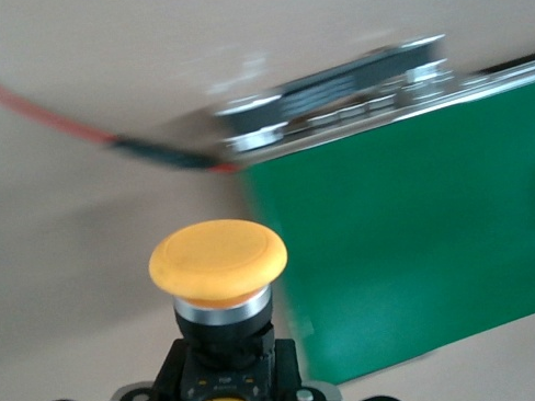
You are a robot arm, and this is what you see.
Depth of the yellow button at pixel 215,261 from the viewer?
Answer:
Estimated at 4.4 inches.
